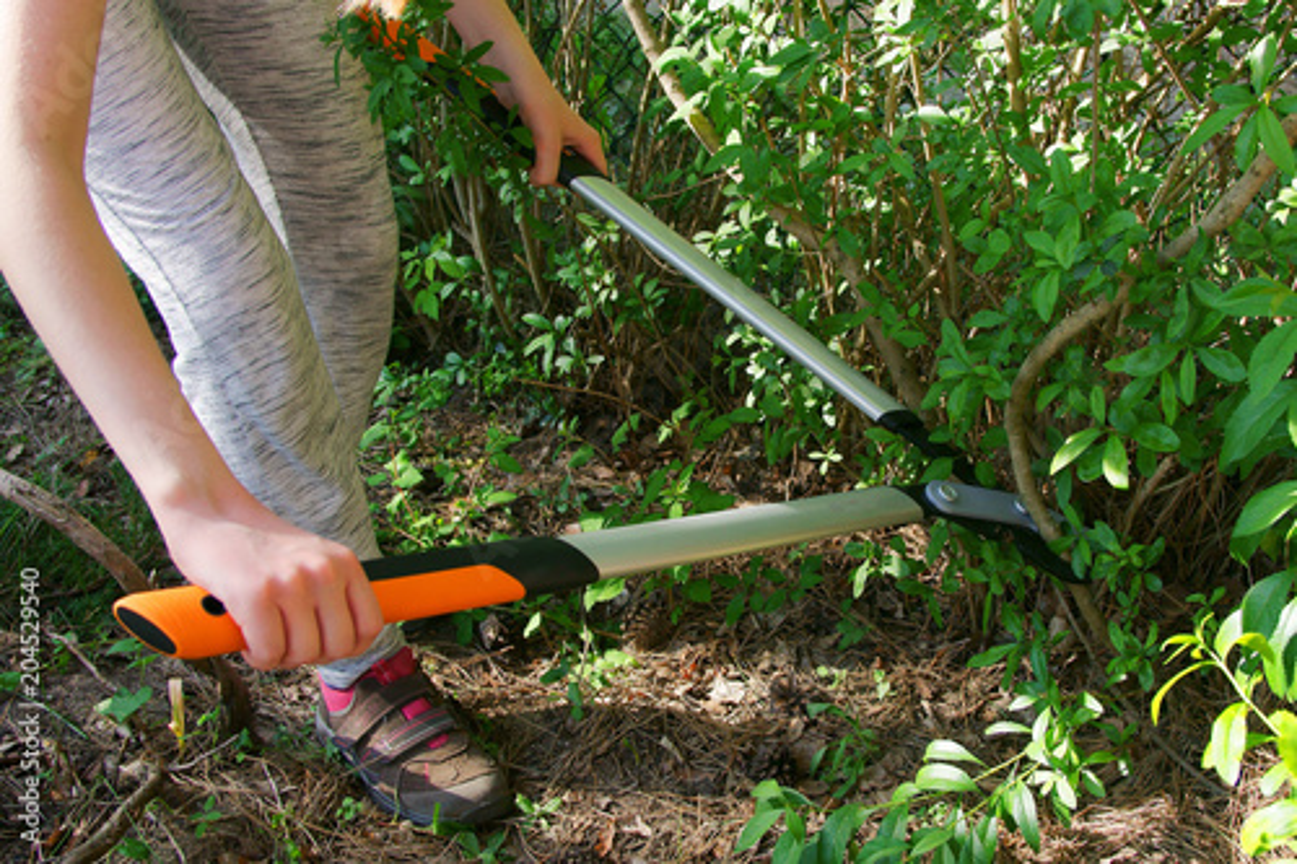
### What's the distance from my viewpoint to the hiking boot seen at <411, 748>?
Approximately 111.6 cm.

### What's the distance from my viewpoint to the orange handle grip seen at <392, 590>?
Approximately 80.2 cm.

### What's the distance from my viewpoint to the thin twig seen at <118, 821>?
Approximately 100.9 cm.

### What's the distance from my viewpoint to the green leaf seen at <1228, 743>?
Approximately 70.8 cm.

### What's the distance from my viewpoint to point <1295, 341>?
Approximately 70.9 cm.

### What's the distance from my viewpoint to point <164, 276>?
Approximately 94.2 cm.

